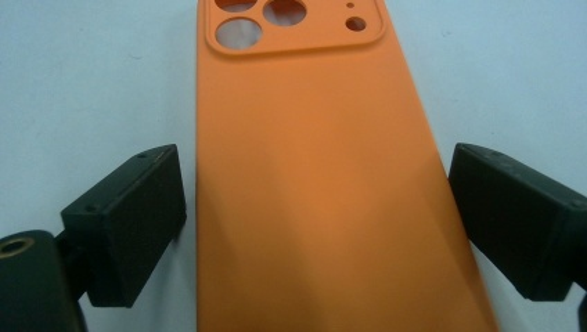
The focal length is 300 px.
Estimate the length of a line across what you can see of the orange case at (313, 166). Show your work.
Real span ≈ 6.7 cm
Endpoints: (197, 166), (442, 166)
Span in the image = 442 - 197 = 245 px
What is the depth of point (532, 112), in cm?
11.2
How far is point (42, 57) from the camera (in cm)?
12.1
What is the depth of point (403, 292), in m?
0.07
